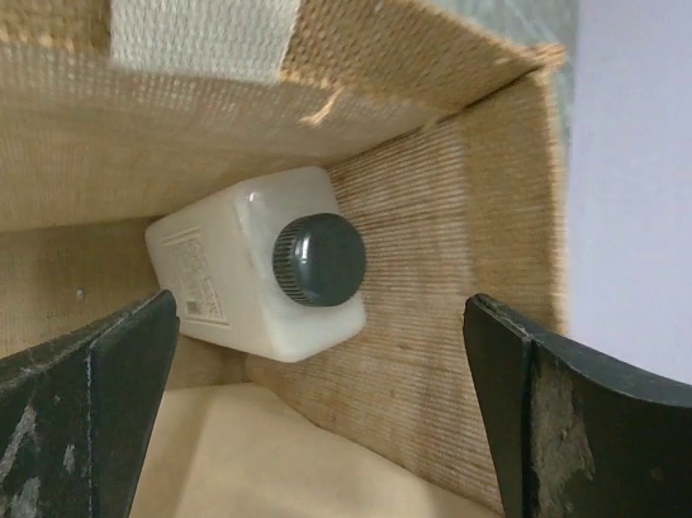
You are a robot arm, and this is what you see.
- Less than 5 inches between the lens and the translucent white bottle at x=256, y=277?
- Nope.
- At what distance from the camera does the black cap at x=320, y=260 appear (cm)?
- 18.3 centimetres.
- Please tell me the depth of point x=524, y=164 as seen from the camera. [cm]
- 13.9 centimetres.
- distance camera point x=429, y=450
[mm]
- 186 millimetres.
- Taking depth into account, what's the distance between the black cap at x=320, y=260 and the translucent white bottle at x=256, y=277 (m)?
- 0.025 metres.
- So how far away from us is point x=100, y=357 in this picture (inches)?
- 4.2 inches.
